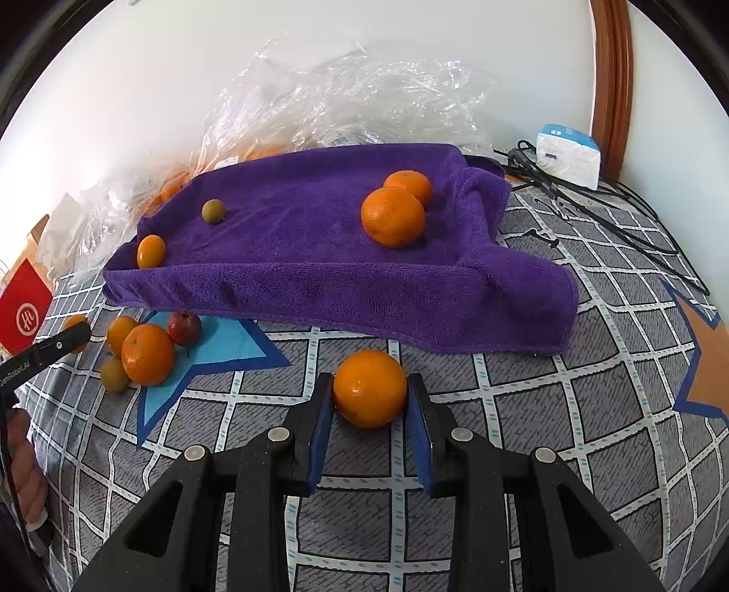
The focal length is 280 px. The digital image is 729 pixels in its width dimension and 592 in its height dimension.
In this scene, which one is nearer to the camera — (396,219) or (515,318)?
(515,318)

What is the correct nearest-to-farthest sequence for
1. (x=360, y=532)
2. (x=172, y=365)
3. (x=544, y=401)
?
(x=360, y=532), (x=544, y=401), (x=172, y=365)

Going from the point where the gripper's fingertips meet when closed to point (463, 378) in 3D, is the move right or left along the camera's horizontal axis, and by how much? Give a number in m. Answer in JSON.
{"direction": "right", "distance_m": 0.043}

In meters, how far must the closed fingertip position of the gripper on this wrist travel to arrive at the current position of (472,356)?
0.05

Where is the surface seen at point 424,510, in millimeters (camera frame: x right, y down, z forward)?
(21, 78, 88)

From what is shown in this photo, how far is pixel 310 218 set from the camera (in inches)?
8.93

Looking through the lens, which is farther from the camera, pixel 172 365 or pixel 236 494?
pixel 172 365

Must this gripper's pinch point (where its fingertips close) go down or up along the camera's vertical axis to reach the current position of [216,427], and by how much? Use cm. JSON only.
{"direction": "down", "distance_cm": 2.3}

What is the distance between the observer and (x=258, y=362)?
0.14 meters

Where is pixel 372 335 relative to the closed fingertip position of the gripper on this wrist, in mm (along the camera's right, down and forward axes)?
(0, -23, 18)

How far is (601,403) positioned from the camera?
0.315 feet

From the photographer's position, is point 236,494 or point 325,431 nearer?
point 236,494

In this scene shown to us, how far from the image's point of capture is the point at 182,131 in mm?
352

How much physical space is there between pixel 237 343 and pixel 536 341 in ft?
0.54

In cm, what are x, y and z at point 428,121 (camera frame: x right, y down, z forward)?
(7.8, -25.2, 30.9)

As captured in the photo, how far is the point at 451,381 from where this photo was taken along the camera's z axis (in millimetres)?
125

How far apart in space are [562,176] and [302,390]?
369 millimetres

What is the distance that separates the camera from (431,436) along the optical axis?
0.07m

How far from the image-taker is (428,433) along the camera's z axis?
77 mm

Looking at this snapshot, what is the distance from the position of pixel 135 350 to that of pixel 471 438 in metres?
0.18

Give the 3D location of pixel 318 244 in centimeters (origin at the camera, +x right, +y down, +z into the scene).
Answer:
(-3.8, -4.8, 19.9)

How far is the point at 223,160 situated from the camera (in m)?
0.33

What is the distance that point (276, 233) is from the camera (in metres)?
0.22

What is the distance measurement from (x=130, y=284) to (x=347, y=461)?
0.695 ft

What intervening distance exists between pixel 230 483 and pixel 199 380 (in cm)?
10.0

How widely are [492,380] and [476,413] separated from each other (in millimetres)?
19

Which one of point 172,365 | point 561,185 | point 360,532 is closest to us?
point 360,532
